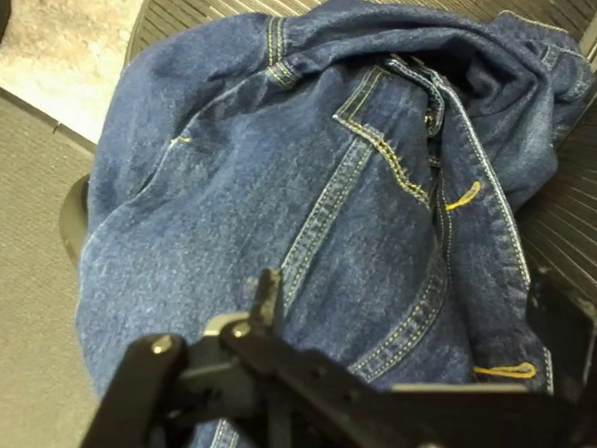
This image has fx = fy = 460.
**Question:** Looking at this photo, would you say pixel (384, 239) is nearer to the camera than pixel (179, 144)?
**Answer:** yes

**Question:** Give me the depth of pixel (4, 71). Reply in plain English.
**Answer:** About 1083 mm.

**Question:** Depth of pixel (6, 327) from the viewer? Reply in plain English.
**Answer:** That's 1225 mm.

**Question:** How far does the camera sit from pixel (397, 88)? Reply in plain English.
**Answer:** Approximately 294 mm.

